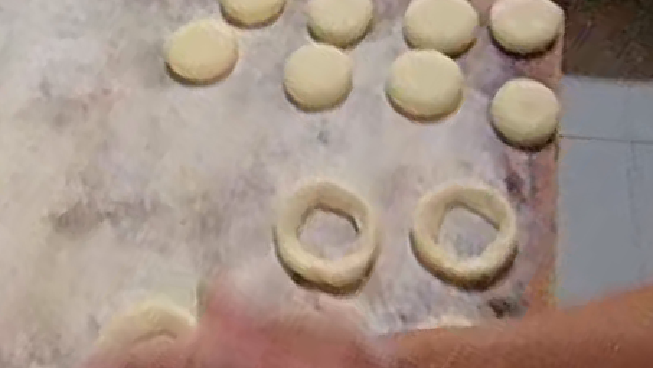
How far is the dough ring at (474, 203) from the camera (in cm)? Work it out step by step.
Edge pixels: (409, 235), (518, 235)
Real size: about 6.9 cm
Apparent size = 518 - 409 = 109 px
Focal length: about 880 px
Distance = focal length * real size / apparent size = 880 * 6.9 / 109 = 55.7 cm
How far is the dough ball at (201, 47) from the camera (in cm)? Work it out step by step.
Edge pixels: (163, 51), (239, 51)
Real size: about 5.4 cm
Apparent size = 239 - 163 = 76 px
Distance = focal length * real size / apparent size = 880 * 5.4 / 76 = 62.5 cm
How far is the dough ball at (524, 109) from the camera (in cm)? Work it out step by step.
Edge pixels: (488, 111), (562, 111)
Real size: about 5.1 cm
Apparent size = 562 - 488 = 74 px
Distance = focal length * real size / apparent size = 880 * 5.1 / 74 = 60.6 cm
